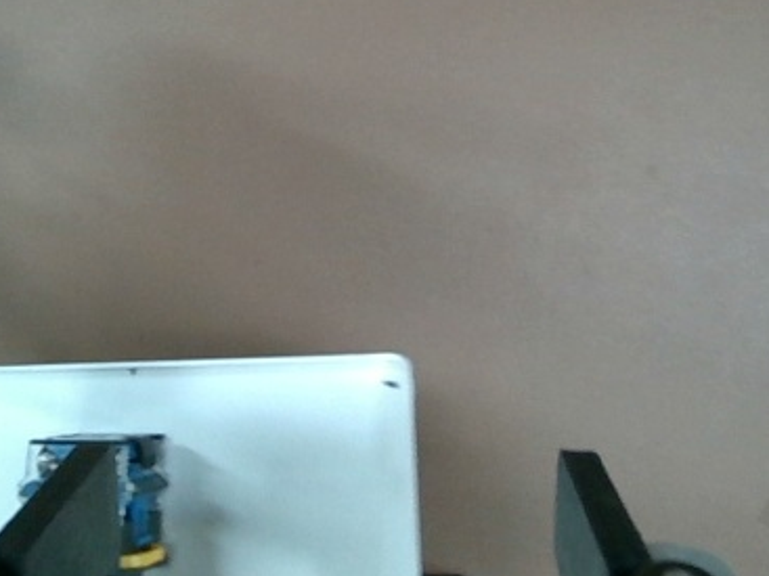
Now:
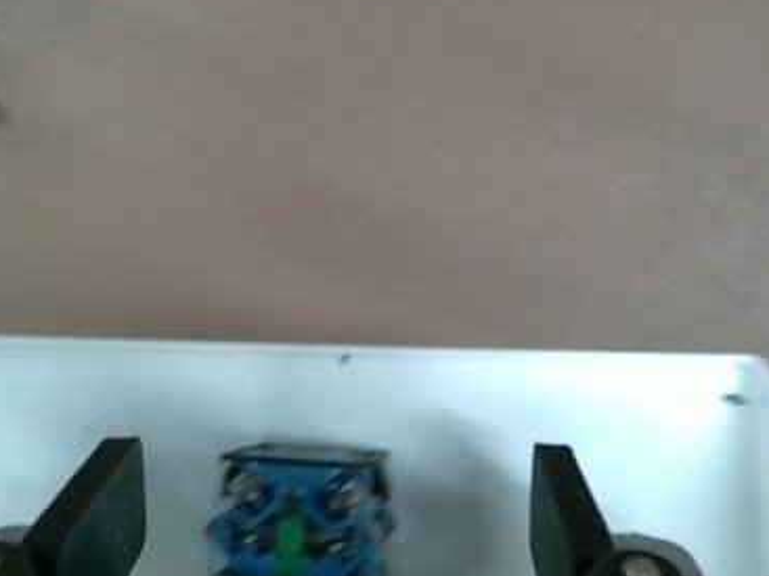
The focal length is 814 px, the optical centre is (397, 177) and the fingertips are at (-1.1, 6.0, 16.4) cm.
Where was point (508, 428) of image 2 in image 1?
[247, 413]
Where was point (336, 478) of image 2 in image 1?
[110, 451]
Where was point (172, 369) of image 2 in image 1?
[17, 386]
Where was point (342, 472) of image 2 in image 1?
[114, 447]
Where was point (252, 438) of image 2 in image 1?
[70, 431]
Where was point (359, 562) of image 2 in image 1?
[126, 508]
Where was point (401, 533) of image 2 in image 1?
[175, 490]
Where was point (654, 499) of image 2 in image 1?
[342, 456]
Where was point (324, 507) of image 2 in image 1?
[105, 472]
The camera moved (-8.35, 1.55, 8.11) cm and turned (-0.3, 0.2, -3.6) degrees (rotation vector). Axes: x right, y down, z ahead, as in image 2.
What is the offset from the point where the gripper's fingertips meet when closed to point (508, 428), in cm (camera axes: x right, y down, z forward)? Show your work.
Match in image 1: (247, 413)
Lens distortion: small
Without the rotation = (247, 413) rotated by (0.3, -0.2, 3.6) degrees = (230, 399)
Shift in x = 230 - 508 = -278 px
Pixels from centre = 230 - 397 = -167 px
Depth = (focal length * move right - pixels from centre * move ahead) / shift = (814 * (-8.35) - (-167) * 8.11) / (-278) = (-6796.9 - (-1354.37)) / (-278) = -5442.53 / (-278) = 19.6 cm
Right of the camera = (x - centre x) * depth / focal length = (508 - 397) * 19.6 / 814 = 2.7 cm
Down from the camera = (y - centre y) * depth / focal length = (428 - 177) * 19.6 / 814 = 6.0 cm
Offset = (right, down, depth) - fingertips = (2.7, 6.0, 19.6) - (-1.1, 6.0, 16.4) = (3.8, 0.0, 3.2) cm
Is that point where the fingertips would close? no
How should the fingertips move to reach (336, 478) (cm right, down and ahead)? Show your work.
Match in image 1: (110, 451)
Lens distortion: small
Without the rotation = (110, 451) rotated by (0.3, -0.2, 3.6) degrees = (91, 428)
Shift in x = 91 - 336 = -245 px
Pixels from centre = 91 - 397 = -306 px
Depth = (focal length * move right - pixels from centre * move ahead) / shift = (814 * (-8.35) - (-306) * 8.11) / (-245) = (-6796.9 - (-2481.66)) / (-245) = -4315.24 / (-245) = 17.6 cm
Right of the camera = (x - centre x) * depth / focal length = (336 - 397) * 17.6 / 814 = -1.3 cm
Down from the camera = (y - centre y) * depth / focal length = (478 - 177) * 17.6 / 814 = 6.5 cm
Offset = (right, down, depth) - fingertips = (-1.3, 6.5, 17.6) - (-1.1, 6.0, 16.4) = (-0.2, 0.5, 1.2) cm
Is that point where the fingertips would close? maybe
